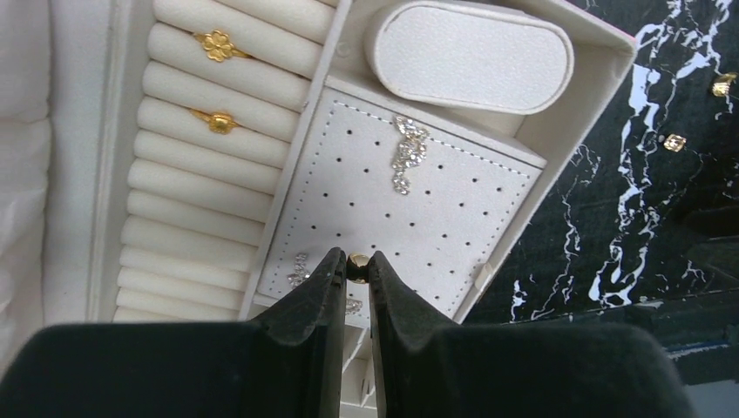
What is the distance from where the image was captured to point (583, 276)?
292 millimetres

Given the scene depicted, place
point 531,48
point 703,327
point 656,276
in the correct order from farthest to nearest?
point 703,327 → point 656,276 → point 531,48

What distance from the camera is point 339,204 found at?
16.1 cm

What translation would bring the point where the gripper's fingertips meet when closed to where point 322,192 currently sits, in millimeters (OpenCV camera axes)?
(-14, -26, 9)

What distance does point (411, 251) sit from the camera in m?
0.17

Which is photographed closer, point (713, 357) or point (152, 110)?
point (152, 110)

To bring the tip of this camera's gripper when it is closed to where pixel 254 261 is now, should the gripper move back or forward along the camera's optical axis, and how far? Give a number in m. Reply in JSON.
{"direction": "forward", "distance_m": 0.025}

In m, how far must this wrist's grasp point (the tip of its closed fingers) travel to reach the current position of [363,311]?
0.05

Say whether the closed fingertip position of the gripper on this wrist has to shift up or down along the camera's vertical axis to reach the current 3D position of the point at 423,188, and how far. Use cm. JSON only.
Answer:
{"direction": "up", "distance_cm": 2.8}

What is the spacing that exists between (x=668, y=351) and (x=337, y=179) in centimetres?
37.4

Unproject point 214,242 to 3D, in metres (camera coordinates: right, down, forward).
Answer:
(-0.068, 0.014, 0.173)

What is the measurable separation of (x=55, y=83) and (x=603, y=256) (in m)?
0.34

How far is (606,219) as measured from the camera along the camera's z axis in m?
0.27

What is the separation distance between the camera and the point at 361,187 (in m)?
0.16

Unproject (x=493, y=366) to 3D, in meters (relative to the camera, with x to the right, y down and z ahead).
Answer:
(0.011, 0.013, 0.031)

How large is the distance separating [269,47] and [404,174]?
71 mm

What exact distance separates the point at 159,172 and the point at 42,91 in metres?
0.05

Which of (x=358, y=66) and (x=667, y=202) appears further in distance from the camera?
(x=667, y=202)

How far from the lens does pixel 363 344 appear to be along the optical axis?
0.709 feet

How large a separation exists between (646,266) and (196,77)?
0.34m

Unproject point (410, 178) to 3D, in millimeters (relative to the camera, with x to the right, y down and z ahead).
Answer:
(20, -14, 157)

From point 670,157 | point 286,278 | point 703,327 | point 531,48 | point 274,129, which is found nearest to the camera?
point 531,48

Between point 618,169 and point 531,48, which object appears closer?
point 531,48

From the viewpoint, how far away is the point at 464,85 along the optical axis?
5.21 inches

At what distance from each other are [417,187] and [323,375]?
106 millimetres

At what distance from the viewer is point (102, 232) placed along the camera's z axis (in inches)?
6.03

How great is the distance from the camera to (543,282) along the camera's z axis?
0.957 feet
